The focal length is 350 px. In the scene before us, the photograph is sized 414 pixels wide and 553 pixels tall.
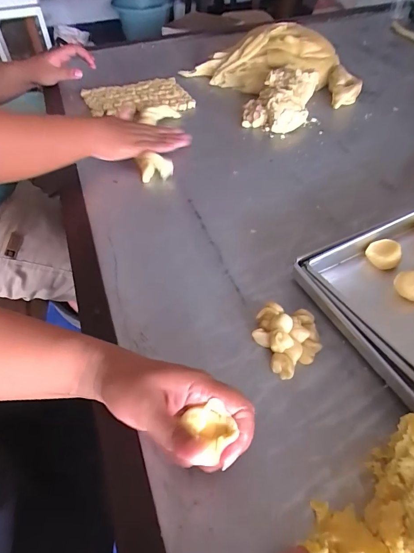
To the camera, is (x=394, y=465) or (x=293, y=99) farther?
(x=293, y=99)

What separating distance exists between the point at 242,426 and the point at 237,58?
0.828 meters

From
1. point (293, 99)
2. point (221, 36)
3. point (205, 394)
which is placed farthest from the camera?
point (221, 36)

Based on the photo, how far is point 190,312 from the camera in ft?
1.379

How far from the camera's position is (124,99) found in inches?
30.03

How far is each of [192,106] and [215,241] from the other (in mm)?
412

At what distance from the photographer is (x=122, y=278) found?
44.5 cm

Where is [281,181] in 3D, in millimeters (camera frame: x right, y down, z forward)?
(121, -152, 574)

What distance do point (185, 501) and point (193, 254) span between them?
28.8 cm

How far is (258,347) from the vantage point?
386mm

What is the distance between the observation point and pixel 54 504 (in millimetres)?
328

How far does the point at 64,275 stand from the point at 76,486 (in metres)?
0.480

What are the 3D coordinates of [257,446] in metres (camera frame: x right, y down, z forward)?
(0.047, 0.157, 0.322)

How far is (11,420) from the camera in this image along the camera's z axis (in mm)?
332

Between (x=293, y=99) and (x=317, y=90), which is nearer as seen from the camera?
(x=293, y=99)

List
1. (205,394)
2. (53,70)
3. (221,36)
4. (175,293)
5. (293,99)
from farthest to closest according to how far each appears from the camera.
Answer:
(221,36) → (53,70) → (293,99) → (175,293) → (205,394)

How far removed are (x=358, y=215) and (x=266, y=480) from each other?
37.1cm

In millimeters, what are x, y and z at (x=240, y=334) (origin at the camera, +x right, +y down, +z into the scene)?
(38, 66, 398)

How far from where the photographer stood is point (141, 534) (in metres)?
0.330

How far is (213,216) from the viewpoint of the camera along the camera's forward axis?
20.79 inches

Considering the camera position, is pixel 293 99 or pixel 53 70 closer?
pixel 293 99

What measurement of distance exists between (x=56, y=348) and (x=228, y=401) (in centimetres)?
15.6

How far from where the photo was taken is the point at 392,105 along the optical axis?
721mm
